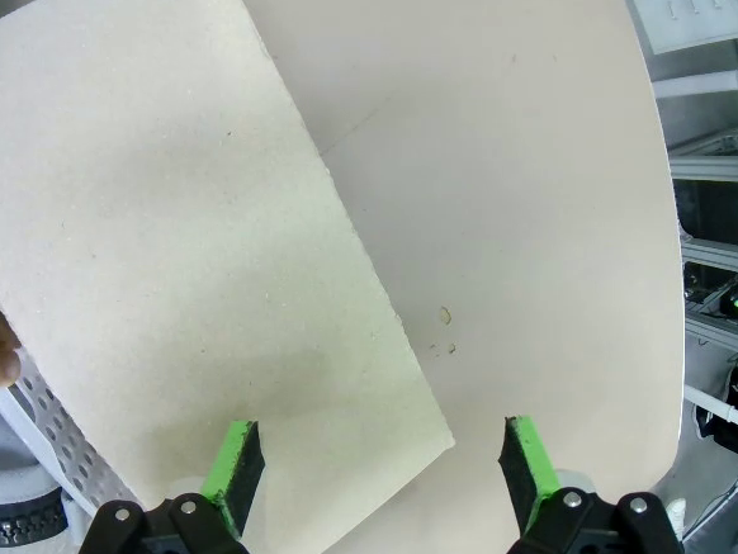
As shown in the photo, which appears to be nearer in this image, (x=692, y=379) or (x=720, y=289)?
(x=720, y=289)

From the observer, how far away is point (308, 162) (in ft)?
0.503

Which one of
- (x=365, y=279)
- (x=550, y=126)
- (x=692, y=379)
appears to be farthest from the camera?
(x=692, y=379)

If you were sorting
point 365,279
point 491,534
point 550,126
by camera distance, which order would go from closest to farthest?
1. point 365,279
2. point 550,126
3. point 491,534

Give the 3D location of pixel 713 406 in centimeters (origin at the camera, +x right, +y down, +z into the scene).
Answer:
(117.3, 42.8, 119.7)

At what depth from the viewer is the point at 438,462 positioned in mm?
288

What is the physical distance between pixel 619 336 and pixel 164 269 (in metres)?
0.316

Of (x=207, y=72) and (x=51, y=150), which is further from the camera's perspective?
(x=207, y=72)

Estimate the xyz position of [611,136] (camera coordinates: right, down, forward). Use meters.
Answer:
(0.169, -0.099, 0.278)

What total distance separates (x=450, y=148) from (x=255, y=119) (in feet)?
0.452

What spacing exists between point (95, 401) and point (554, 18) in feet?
1.057

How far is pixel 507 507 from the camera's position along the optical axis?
1.045 ft

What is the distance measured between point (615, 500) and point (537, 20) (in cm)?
41.6

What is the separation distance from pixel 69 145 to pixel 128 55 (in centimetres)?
3.3

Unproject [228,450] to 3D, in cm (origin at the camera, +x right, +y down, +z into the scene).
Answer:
(-3.9, 4.9, 11.9)

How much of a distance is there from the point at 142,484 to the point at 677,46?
1.654 meters

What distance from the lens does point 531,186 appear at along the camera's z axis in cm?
26.7

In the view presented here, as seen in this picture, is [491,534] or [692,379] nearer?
[491,534]

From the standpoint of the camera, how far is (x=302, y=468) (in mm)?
162

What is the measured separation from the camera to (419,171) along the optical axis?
24.7 cm

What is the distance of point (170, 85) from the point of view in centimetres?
12.5

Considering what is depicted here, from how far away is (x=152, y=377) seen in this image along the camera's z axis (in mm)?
130

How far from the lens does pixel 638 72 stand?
27.6cm
